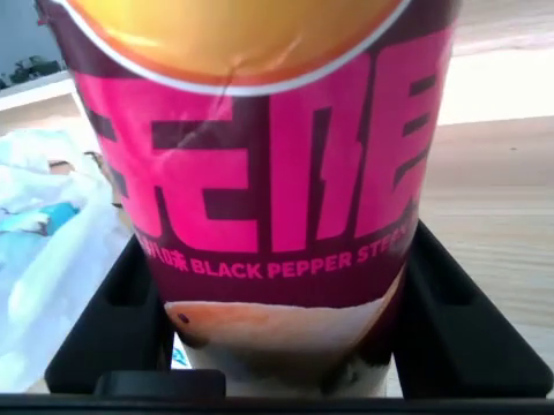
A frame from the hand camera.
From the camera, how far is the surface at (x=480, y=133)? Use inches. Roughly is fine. It's about 17 in away.
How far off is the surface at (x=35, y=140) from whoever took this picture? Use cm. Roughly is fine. It's about 44 cm away.
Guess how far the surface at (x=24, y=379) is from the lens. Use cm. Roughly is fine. 28 cm or so.
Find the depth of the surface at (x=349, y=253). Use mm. That's 67 mm.
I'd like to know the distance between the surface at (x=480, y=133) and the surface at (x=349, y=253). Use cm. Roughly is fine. I get 44 cm.
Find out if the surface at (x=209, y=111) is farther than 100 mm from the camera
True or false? false
